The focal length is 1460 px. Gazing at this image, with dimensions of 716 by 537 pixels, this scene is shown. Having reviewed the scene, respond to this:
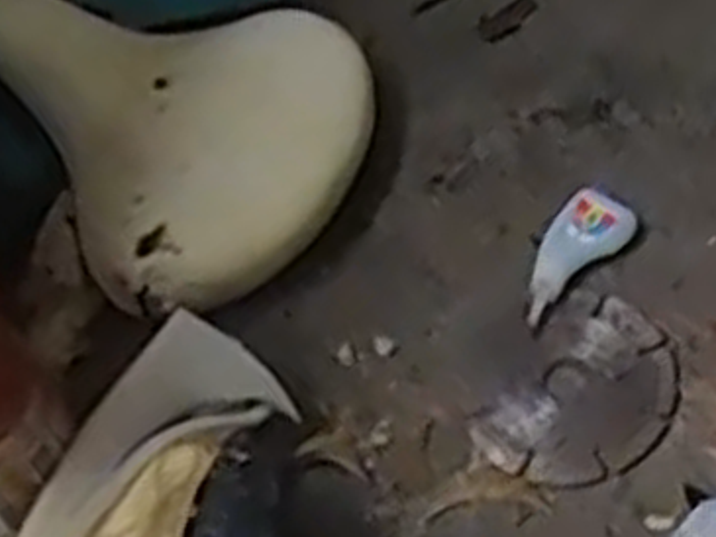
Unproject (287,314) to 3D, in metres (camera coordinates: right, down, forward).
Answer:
(-0.034, 0.022, 0.716)

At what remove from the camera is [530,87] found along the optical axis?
2.550 ft

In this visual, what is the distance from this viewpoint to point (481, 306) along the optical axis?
27.83 inches

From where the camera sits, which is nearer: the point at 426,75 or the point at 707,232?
the point at 707,232

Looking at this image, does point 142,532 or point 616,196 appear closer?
point 142,532

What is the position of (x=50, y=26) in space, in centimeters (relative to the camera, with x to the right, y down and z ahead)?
(-15.1, -11.9, 73.8)

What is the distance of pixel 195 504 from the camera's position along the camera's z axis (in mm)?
561

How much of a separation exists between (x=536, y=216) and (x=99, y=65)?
0.748 ft

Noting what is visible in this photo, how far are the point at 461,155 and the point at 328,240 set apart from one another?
3.36 inches

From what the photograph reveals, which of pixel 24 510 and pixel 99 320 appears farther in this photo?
pixel 99 320

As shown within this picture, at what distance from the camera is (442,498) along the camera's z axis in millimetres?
654

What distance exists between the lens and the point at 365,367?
0.69m

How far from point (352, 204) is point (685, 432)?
0.666 feet

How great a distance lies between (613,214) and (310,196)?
0.15 meters

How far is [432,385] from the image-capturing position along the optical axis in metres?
0.69

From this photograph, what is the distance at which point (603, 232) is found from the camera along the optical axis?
2.323 ft

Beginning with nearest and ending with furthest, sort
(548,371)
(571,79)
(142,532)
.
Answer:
(142,532) < (548,371) < (571,79)

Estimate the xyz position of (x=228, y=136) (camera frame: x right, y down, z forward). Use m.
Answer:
(-0.062, -0.064, 0.716)

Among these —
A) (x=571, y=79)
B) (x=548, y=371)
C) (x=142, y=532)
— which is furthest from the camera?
(x=571, y=79)

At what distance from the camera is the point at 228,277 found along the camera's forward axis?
27.74 inches

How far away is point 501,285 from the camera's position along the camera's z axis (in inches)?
28.00

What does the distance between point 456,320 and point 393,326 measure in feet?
0.10
